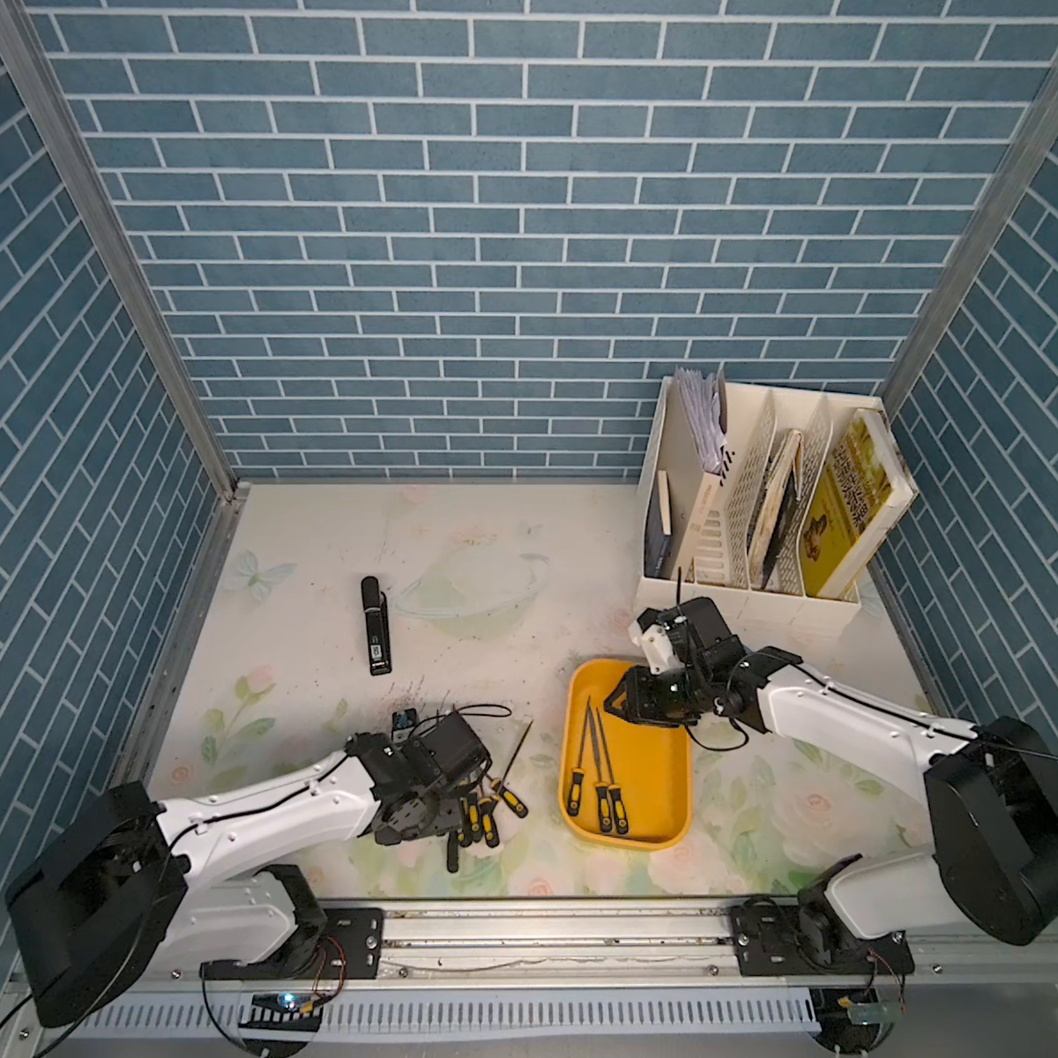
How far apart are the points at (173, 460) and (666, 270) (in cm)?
85.2
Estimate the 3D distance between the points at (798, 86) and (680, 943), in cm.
102.8
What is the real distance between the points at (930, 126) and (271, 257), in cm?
88.3
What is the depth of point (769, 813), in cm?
85.1
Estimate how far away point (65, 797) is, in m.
0.822
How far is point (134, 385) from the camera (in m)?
0.979
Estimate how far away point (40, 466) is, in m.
0.781
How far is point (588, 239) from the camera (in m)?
0.915
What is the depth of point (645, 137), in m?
0.813
